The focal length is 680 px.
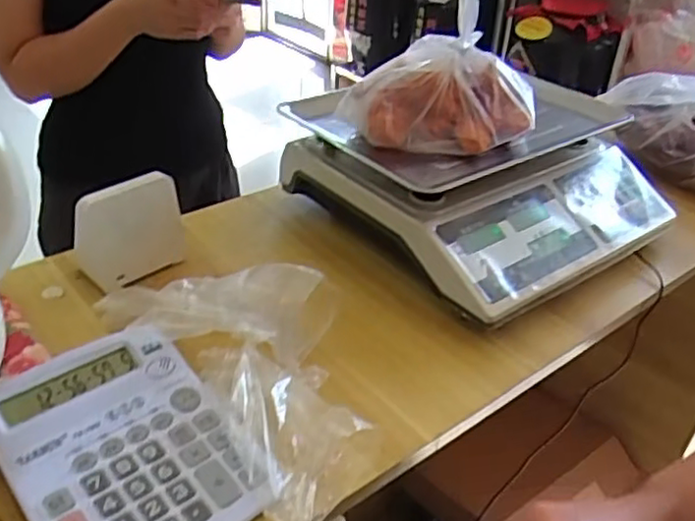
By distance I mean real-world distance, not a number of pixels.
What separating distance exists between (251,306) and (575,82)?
210.5cm

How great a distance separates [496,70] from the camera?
2.247 ft

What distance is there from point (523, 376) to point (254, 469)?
25.0cm

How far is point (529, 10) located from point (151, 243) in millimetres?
2348

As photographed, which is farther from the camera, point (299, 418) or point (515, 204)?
point (515, 204)

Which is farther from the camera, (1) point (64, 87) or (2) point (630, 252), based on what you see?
(1) point (64, 87)

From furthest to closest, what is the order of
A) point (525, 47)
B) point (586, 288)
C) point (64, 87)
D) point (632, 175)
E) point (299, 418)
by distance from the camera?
point (525, 47) > point (64, 87) > point (632, 175) > point (586, 288) > point (299, 418)

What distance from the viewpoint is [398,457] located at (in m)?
0.493

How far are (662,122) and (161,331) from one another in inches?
27.10

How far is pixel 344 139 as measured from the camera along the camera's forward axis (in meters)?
0.690

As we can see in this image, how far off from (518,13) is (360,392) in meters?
2.395

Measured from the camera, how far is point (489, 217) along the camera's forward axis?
0.649m

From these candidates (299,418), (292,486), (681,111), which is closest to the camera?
(292,486)

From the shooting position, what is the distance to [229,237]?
711mm

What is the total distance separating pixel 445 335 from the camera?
0.603 meters

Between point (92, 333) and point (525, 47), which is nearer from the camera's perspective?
point (92, 333)

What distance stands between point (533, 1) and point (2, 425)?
2.618 meters

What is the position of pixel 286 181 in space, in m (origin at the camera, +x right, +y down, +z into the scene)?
(-0.069, -0.089, 0.764)

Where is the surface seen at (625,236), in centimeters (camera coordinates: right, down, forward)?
(28.7, -2.5, 69.9)

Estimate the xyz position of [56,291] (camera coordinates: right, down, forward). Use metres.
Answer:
(-0.268, 0.029, 0.624)

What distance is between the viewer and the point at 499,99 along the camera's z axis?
2.289ft

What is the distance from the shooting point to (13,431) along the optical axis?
0.450 metres

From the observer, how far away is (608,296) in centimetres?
68.1
